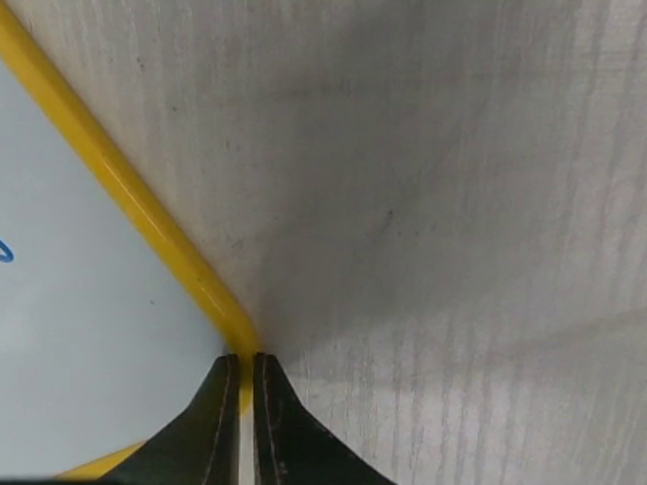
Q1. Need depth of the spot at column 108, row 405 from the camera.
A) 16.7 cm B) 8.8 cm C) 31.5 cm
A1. A) 16.7 cm

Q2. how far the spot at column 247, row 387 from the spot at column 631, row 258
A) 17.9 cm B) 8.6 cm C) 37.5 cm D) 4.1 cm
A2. B) 8.6 cm

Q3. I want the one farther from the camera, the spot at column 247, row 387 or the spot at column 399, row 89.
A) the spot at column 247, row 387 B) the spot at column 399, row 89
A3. A) the spot at column 247, row 387

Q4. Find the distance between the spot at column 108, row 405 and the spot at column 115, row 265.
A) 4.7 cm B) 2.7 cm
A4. A) 4.7 cm

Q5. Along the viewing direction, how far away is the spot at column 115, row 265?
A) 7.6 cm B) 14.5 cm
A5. B) 14.5 cm

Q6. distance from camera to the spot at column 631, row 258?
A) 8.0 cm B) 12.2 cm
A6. B) 12.2 cm

